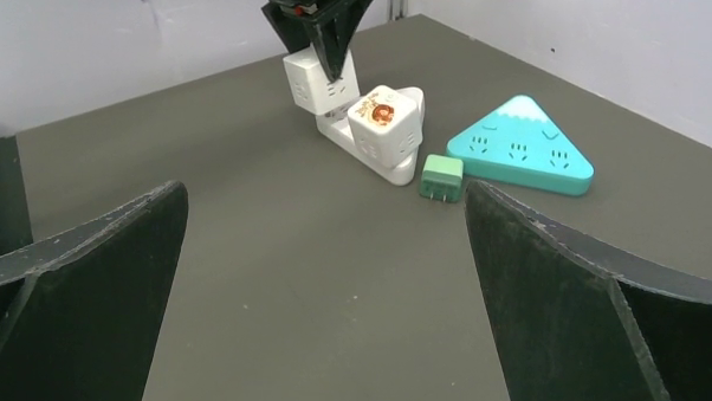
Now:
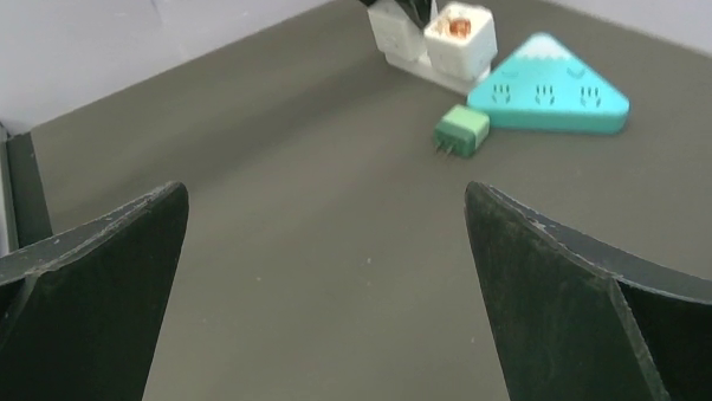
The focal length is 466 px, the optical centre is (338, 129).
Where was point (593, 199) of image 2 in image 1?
hidden
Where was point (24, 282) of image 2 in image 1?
on the gripper
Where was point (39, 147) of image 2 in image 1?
[24, 152]
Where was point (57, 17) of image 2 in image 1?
[59, 25]
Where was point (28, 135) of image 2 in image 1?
[13, 139]
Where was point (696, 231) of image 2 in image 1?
hidden
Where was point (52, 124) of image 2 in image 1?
[40, 131]
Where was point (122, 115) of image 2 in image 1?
[113, 129]
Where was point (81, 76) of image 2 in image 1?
[73, 85]
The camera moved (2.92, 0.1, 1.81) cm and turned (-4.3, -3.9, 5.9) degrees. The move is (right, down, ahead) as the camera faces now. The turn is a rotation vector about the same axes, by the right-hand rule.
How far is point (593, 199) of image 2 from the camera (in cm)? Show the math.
Same point in image 1: hidden, so can't triangulate
Depth ≈ 40.1 cm
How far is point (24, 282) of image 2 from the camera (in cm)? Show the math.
Same point in image 1: it moves with the camera, so can't triangulate
Depth ≈ 7.3 cm
